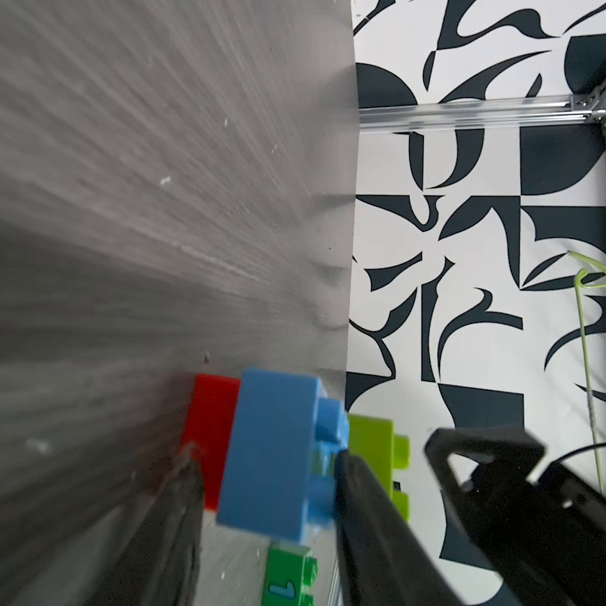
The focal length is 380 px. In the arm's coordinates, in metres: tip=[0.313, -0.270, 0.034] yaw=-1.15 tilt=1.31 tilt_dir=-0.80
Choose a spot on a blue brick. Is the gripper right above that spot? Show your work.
Blue brick: at (270, 456)
Going straight down, the gripper lands at: (219, 472)
Error right in the picture ≈ -0.007 m (measured in the arm's xy plane; from this camera angle, the point appears right of the landing spot)
Error up in the picture ≈ 0.011 m
Picture right, in the arm's axes = (cos(yaw), sin(yaw)) = (cos(-1.15), sin(-1.15)) = (0.408, -0.913)
Picture up, in the arm's axes = (-sin(yaw), cos(yaw)) = (0.913, 0.408)
Move = error right * picture right + error up * picture up = -0.007 * (0.408, -0.913) + 0.011 * (0.913, 0.408) = (0.007, 0.011) m
Goal = tip + move = (0.313, -0.270) + (0.007, 0.011) = (0.320, -0.259) m
Length of the move = sqrt(0.007^2 + 0.011^2) = 0.013 m
Lined up (within 0.02 m)? 0.013 < 0.02, so yes
